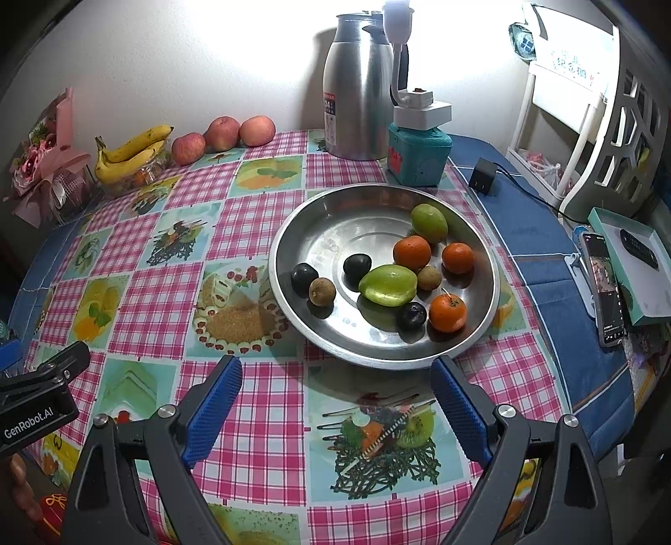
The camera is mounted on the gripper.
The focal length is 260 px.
Q: Who's closer to the camera, the spot at [409, 382] or the spot at [387, 438]?
(A) the spot at [387, 438]
(B) the spot at [409, 382]
A: (A)
Q: Who's closer to the camera, the spot at [199, 144] or the spot at [315, 355]?
(A) the spot at [315, 355]
(B) the spot at [199, 144]
A: (A)
Q: Who's closer to the camera, the spot at [241, 460] or the spot at [443, 309]?
(A) the spot at [241, 460]
(B) the spot at [443, 309]
A: (A)
Q: What is the distance between the camera and the spot at [524, 407]?
(A) 714 mm
(B) 438 mm
(C) 165 mm
(D) 269 mm
A: (C)
